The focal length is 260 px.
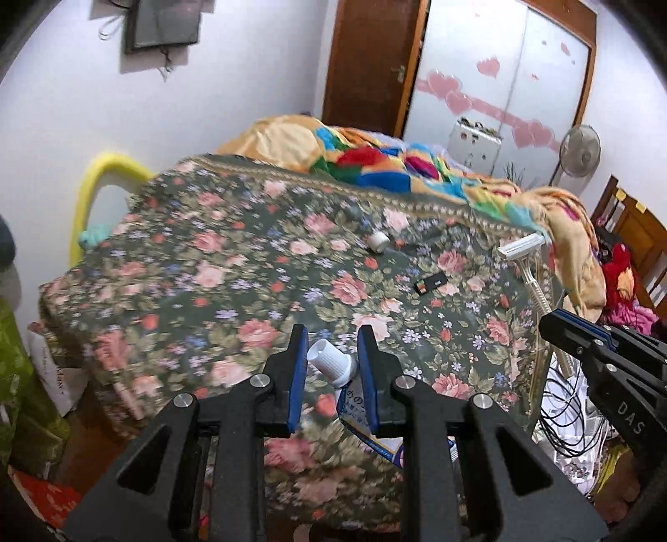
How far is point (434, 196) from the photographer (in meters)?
0.526

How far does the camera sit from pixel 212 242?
42.6 cm

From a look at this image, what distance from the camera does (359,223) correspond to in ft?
1.655

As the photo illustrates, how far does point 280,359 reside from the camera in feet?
0.307

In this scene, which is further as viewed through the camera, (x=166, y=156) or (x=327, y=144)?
(x=166, y=156)

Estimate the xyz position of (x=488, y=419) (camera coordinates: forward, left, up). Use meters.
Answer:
(0.055, -0.045, -0.044)

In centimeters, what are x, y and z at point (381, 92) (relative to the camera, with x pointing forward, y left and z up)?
(217.2, -49.0, 182.8)

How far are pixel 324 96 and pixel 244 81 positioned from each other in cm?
134.9

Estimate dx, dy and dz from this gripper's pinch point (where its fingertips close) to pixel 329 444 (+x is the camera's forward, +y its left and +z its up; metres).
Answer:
(0.104, 0.005, -0.159)

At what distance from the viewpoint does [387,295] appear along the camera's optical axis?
40.4 centimetres

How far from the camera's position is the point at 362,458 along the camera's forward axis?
0.227 metres

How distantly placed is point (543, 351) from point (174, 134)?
5.317 feet

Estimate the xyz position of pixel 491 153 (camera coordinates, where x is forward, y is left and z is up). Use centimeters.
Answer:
(137.9, -107.8, 78.8)

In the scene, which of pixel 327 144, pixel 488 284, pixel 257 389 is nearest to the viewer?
pixel 257 389

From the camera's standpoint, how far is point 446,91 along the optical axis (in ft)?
4.934

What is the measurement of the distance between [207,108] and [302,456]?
1613 millimetres

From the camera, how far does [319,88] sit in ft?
7.570

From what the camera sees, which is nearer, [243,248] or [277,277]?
[277,277]

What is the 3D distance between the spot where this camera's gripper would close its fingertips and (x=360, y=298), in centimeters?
26.5

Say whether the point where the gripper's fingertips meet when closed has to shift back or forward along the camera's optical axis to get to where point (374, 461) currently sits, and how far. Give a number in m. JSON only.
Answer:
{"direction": "forward", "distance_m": 0.095}

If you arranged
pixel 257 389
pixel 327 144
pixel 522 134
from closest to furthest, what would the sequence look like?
pixel 257 389 < pixel 327 144 < pixel 522 134

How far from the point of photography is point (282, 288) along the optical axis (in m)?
0.393

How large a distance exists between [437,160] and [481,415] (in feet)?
3.483

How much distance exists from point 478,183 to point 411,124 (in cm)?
120.3

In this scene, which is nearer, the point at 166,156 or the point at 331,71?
the point at 166,156

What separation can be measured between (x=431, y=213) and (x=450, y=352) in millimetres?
299

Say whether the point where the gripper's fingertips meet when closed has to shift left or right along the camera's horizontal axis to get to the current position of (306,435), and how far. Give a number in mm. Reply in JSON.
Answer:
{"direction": "left", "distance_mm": 30}
